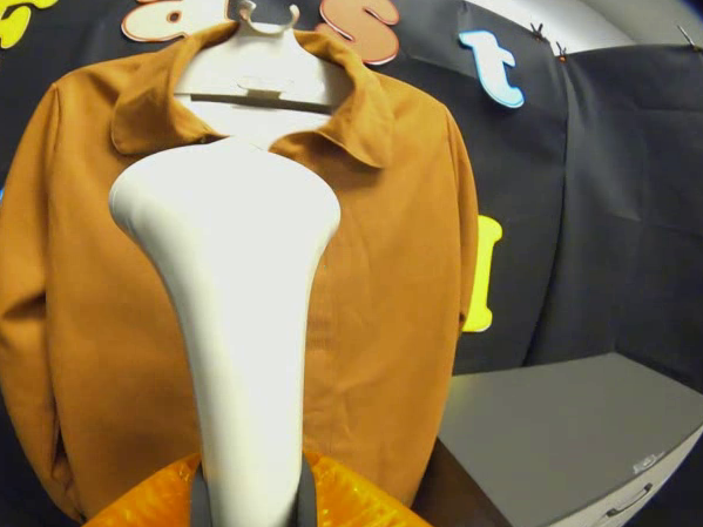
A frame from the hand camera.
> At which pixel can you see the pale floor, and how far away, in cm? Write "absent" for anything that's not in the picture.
absent
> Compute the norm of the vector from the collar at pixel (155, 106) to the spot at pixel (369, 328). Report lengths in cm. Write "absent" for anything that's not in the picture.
25.7 cm
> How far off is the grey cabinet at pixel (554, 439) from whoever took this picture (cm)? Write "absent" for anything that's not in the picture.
33.5 cm
